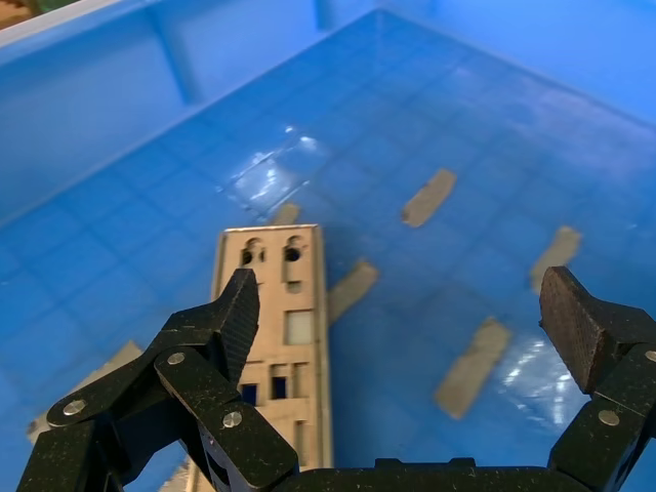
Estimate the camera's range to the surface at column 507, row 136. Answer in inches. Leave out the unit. 10.9
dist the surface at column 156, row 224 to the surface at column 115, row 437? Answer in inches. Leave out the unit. 6.4
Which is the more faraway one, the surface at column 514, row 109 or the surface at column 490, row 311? surface at column 514, row 109
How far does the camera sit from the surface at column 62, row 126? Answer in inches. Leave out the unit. 9.7
